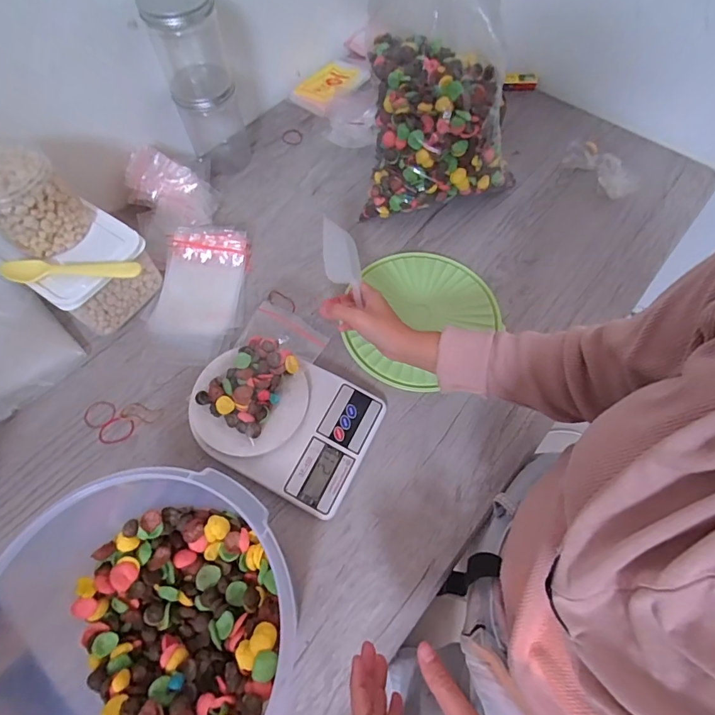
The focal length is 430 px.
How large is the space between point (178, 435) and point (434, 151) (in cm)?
48.2

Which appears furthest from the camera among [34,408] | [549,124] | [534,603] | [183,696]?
[549,124]

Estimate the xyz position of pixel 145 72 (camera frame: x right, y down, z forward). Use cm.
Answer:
(-30.9, -41.5, 60.7)

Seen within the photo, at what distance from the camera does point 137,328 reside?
56.9 centimetres

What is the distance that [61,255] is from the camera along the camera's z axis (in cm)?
51.8

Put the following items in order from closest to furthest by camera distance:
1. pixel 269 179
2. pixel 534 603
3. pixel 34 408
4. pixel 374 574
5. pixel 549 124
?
pixel 534 603, pixel 374 574, pixel 34 408, pixel 269 179, pixel 549 124

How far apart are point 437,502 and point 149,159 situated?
63.3cm

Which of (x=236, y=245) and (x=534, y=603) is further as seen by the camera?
(x=236, y=245)

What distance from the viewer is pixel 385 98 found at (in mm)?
557

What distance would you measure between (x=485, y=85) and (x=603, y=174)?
0.28 m

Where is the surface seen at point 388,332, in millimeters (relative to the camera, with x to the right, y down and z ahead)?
(33, -27, 454)

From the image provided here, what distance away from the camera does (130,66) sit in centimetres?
60.0

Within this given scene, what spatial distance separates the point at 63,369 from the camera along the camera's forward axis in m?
0.54

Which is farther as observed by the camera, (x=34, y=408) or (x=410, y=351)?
(x=34, y=408)

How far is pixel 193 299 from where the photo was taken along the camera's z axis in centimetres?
58.3

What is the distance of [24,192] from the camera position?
0.45m

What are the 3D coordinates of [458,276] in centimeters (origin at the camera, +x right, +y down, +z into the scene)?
(14.2, -11.4, 60.0)

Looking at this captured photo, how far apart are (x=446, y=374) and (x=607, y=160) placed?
1.665 feet

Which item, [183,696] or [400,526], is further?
[400,526]

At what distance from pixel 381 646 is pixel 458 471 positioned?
191mm

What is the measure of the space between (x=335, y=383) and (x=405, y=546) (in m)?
0.20

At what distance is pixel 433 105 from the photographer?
523 mm

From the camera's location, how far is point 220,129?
0.71 meters
